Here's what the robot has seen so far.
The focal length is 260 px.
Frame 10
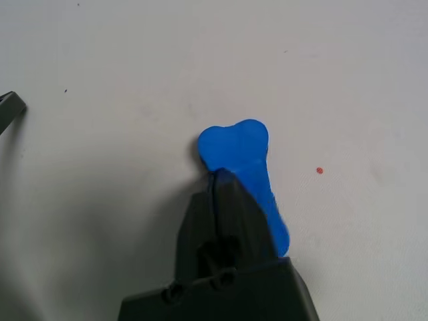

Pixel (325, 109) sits 0.164 meters from the camera.
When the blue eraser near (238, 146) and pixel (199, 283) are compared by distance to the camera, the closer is pixel (199, 283).
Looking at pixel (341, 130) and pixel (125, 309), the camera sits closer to pixel (125, 309).
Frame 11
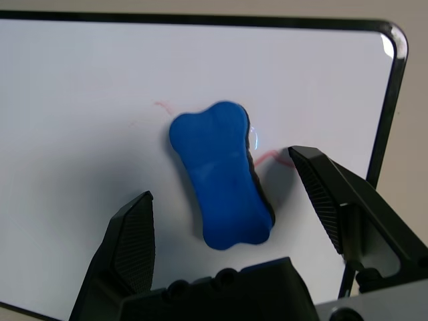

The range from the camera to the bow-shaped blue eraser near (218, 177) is 0.145 meters.
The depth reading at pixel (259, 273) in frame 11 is 0.065 meters.
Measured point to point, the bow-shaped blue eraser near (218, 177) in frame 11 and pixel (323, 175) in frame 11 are 0.061 meters apart.
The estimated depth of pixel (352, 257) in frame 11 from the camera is 0.087 meters.
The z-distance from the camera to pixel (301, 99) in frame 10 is 0.166 meters.
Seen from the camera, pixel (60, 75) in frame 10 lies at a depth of 0.174 meters.
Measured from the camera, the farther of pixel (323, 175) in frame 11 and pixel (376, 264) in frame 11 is pixel (323, 175) in frame 11.
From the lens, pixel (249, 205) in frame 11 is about 0.144 meters away.
